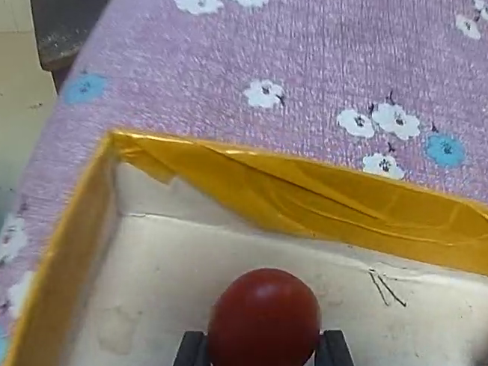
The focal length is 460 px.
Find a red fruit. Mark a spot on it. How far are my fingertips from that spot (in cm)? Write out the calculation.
Where the fingertips would meet: at (258, 345), depth ~ 13.1 cm
Red fruit: at (265, 322), depth ~ 10.9 cm
Forward = object depth - fingertip depth = 10.9 - 13.1 = -2.2 cm
Right of the fingertips ~ 0.2 cm
Down from the fingertips ~ -1.1 cm
Distance = sqrt(forward**2 + right**2 + down**2) = sqrt((-2.2)**2 + 0.2**2 + (-1.1)**2) = 2.5 cm
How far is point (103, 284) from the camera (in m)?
0.151
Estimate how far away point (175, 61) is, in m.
0.217
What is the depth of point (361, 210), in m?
0.153
